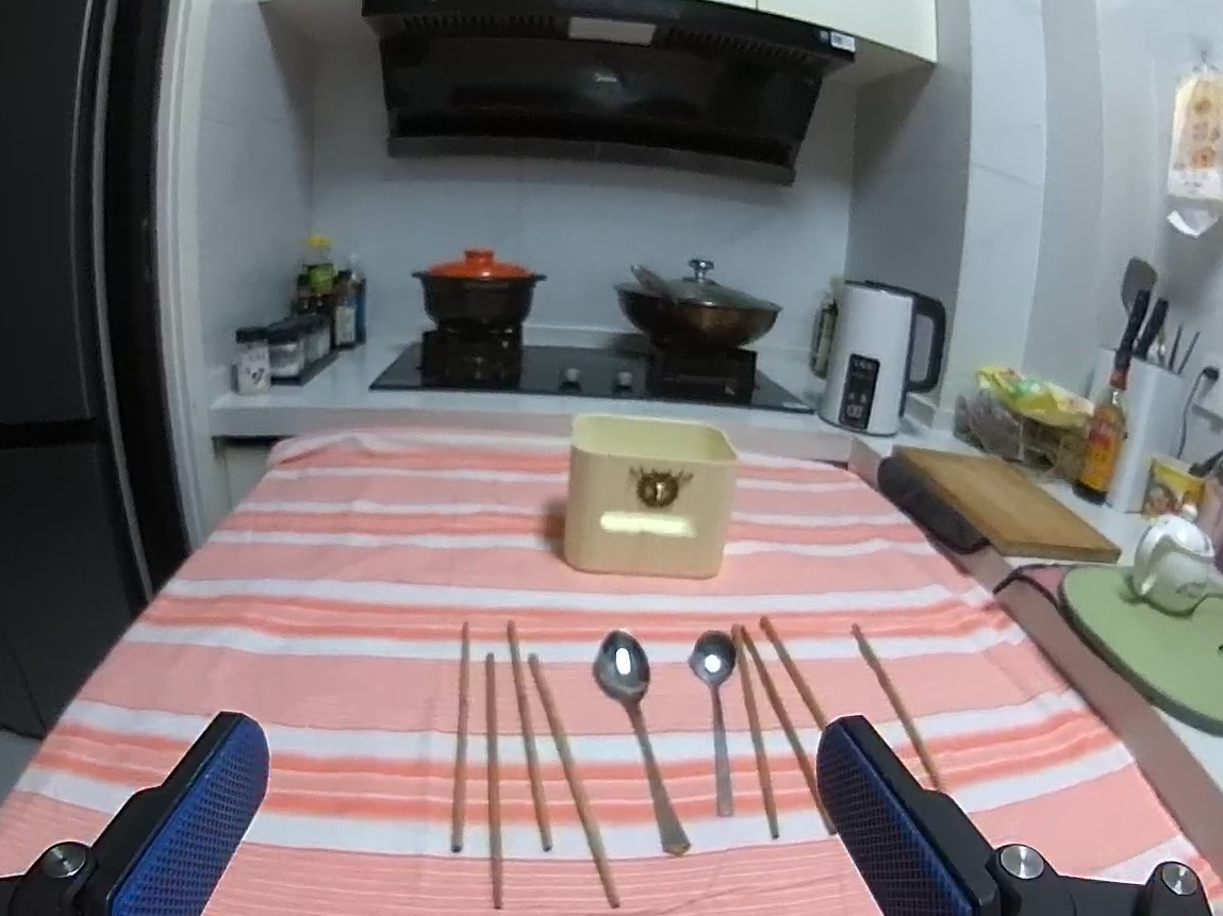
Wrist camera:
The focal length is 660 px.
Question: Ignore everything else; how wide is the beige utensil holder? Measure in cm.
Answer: 15.8 cm

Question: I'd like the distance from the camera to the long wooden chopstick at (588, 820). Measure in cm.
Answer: 37.0 cm

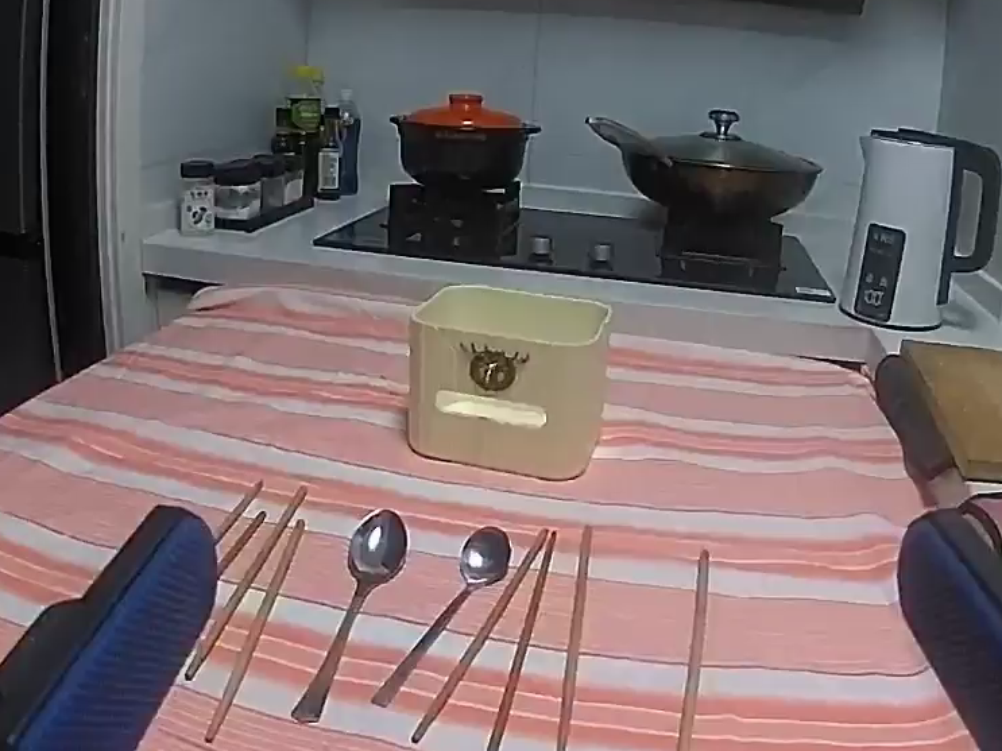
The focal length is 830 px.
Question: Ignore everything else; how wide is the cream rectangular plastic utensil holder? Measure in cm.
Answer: 16.9 cm

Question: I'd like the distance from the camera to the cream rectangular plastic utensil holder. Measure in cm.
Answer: 68.1 cm

